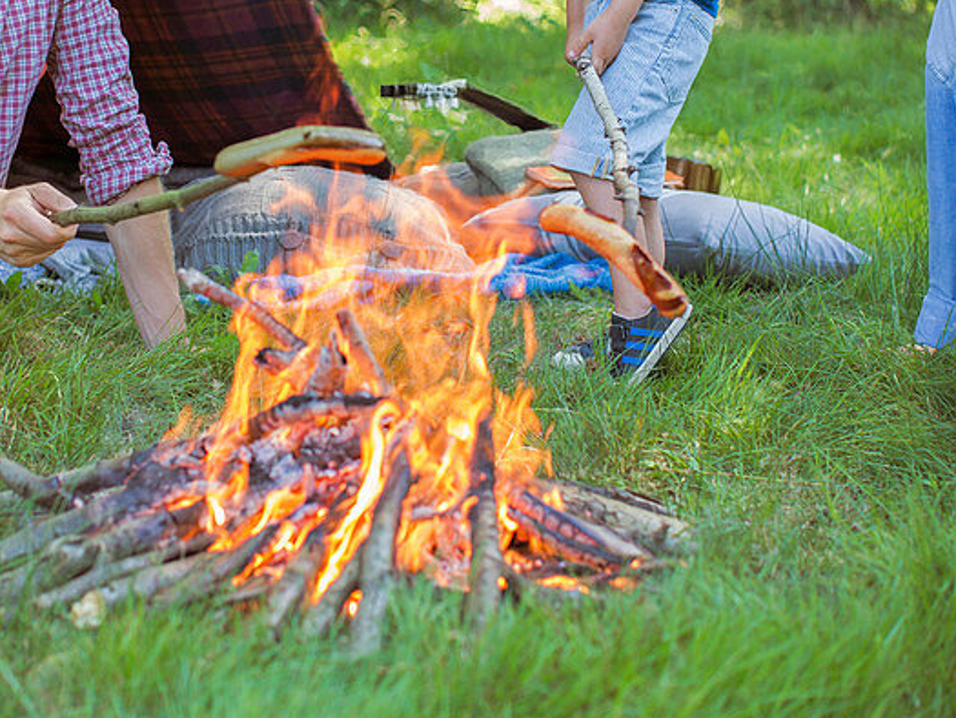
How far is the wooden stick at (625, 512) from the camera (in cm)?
207.6
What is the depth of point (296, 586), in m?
1.812
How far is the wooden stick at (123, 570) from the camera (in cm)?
184.0
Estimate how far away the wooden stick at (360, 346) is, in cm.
231.6
